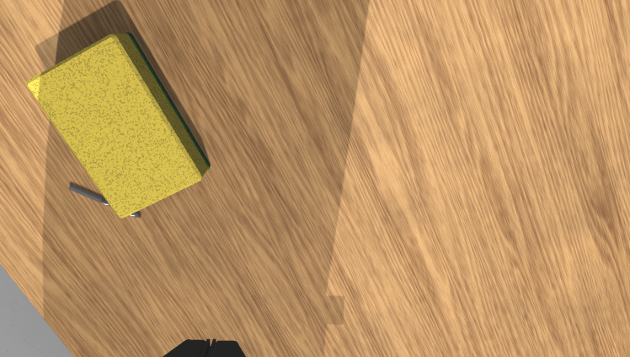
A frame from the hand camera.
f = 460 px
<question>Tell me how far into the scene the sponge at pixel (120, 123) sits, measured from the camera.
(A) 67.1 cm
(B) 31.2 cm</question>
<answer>(B)</answer>
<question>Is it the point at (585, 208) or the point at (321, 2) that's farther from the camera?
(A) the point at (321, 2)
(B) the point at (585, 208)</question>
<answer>(B)</answer>
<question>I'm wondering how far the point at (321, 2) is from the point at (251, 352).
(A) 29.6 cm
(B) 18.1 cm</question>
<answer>(A)</answer>
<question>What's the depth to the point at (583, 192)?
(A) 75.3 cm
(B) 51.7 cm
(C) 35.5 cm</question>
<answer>(C)</answer>
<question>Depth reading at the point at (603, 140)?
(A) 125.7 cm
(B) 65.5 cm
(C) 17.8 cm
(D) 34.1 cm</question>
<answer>(D)</answer>
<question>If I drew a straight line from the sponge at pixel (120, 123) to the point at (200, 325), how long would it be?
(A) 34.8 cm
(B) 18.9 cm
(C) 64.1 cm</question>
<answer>(B)</answer>
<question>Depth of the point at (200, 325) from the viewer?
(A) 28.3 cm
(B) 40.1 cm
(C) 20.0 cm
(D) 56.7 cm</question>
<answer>(B)</answer>
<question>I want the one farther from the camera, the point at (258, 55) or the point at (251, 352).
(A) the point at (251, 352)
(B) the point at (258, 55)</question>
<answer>(A)</answer>
